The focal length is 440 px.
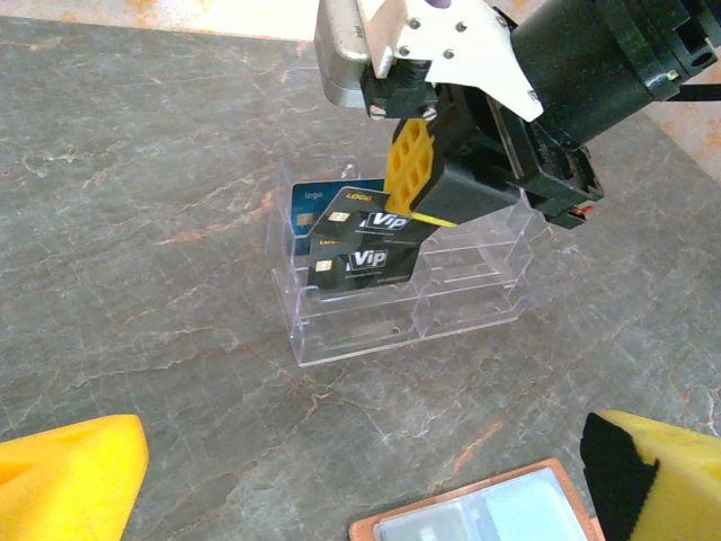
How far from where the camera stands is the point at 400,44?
138 millimetres

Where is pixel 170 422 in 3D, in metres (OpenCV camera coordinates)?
(-0.111, 0.091, 0.265)

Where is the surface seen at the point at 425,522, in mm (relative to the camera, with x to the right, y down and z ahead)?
(42, 151, 265)

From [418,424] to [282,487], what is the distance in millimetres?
100

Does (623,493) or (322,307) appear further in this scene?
(322,307)

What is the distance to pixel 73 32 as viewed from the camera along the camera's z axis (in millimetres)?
463

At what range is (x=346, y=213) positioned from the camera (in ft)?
0.852

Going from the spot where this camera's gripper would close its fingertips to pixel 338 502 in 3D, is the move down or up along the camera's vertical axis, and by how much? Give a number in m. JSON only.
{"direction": "down", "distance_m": 0.103}

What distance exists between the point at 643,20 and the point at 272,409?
0.267 metres

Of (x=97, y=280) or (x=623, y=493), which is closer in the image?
(x=623, y=493)

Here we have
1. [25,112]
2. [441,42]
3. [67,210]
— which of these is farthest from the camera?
[25,112]

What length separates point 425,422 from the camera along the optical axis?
30.6 centimetres

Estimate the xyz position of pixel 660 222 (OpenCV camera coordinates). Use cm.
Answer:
(37.1, -5.9, 53.2)

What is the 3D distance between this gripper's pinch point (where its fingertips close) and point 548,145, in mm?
141

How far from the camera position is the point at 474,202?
220 millimetres

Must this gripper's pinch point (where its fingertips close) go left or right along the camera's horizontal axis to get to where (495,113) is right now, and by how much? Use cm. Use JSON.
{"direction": "right", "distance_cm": 5.5}

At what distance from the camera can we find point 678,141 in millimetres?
722

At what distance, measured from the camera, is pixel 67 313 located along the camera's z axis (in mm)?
287

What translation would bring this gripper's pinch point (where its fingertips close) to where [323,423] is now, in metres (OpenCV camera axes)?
(-0.021, 0.064, 0.195)

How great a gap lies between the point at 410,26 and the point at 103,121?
1.181 feet

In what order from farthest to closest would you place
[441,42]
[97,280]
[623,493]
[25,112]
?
[25,112], [97,280], [441,42], [623,493]

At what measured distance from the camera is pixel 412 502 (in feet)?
0.898

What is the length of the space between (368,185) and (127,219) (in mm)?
198

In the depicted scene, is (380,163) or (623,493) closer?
(623,493)

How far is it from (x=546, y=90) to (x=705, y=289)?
0.443m

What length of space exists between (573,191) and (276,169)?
299 mm

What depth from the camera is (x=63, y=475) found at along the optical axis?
0.236 feet
